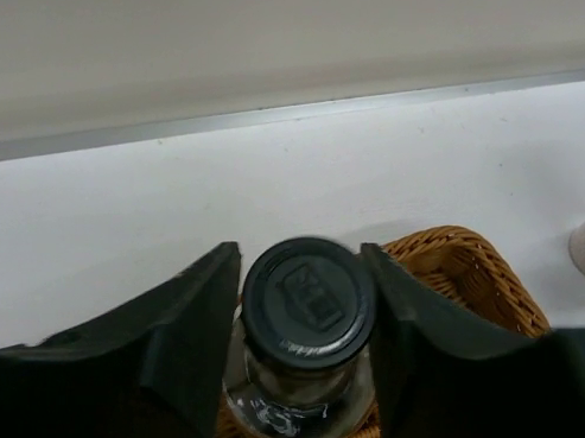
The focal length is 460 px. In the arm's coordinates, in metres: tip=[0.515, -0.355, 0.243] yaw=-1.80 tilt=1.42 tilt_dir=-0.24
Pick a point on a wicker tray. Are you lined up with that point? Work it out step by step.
Wicker tray: at (449, 258)
Going straight down, the gripper lands at: (282, 377)
Error right in the image ~ 0.122 m
Error up in the image ~ 0.080 m
Image right, in the arm's axes = (cos(yaw), sin(yaw)) = (cos(-1.80), sin(-1.80)) = (-0.227, -0.974)
Image up, in the arm's axes = (-sin(yaw), cos(yaw)) = (0.974, -0.227)
Move = error right * image right + error up * image up = 0.122 * (-0.227, -0.974) + 0.080 * (0.974, -0.227) = (0.050, -0.137) m
New position = tip + move = (0.515, -0.355) + (0.050, -0.137) = (0.565, -0.492) m
Length of the move = sqrt(0.050**2 + (-0.137)**2) = 0.146 m
Lined up (within 0.02 m)? 0.146 >= 0.02, so no
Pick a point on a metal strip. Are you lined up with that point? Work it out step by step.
Metal strip: at (8, 153)
Going straight down, the gripper lands at: (282, 377)
Error right in the image ~ -0.256 m
Error up in the image ~ 0.189 m
Image right, in the arm's axes = (cos(yaw), sin(yaw)) = (cos(-1.80), sin(-1.80)) = (-0.227, -0.974)
Image up, in the arm's axes = (-sin(yaw), cos(yaw)) = (0.974, -0.227)
Move = error right * image right + error up * image up = -0.256 * (-0.227, -0.974) + 0.189 * (0.974, -0.227) = (0.242, 0.206) m
New position = tip + move = (0.515, -0.355) + (0.242, 0.206) = (0.757, -0.149) m
Length of the move = sqrt(0.242**2 + 0.206**2) = 0.318 m
Lined up (within 0.02 m)? 0.318 >= 0.02, so no
